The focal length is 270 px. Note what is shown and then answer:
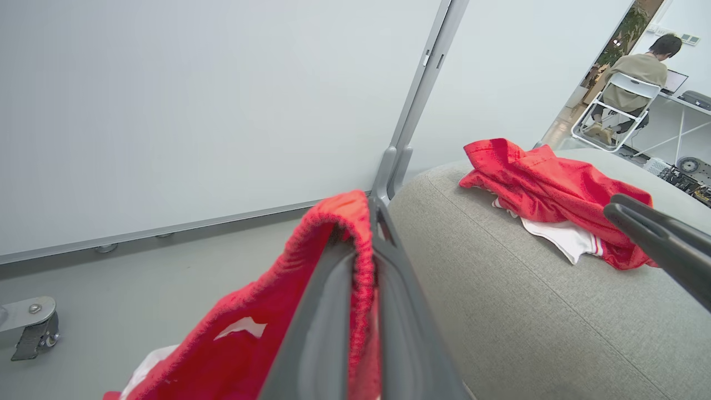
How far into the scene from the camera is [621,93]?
2.489 metres

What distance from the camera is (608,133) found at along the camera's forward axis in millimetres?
2735

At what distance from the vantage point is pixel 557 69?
3.334ft

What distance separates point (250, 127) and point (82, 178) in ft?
0.912

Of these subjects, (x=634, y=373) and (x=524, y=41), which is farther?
(x=524, y=41)

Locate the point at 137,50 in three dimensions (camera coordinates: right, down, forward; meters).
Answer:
(-0.303, -0.193, 0.358)

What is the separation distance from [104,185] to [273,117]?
0.308 meters

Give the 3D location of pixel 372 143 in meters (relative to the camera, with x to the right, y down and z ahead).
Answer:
(0.042, -0.127, 0.727)

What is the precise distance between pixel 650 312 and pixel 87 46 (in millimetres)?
783

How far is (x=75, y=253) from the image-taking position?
1.700 feet

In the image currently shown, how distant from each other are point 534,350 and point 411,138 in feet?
1.955

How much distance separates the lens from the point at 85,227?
457mm

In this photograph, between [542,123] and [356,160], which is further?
[542,123]

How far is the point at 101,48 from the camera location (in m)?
0.334

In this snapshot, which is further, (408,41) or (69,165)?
(408,41)

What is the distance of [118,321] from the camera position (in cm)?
45.0

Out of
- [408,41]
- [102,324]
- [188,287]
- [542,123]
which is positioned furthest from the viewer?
[542,123]

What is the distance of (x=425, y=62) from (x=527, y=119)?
722mm

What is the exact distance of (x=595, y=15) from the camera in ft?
3.056

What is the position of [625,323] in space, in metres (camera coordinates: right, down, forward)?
(0.315, 0.157, 0.301)

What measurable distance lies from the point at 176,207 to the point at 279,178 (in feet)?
0.710

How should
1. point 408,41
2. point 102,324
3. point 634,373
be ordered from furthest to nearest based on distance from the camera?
point 408,41 > point 102,324 > point 634,373

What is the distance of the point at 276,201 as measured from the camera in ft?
2.195
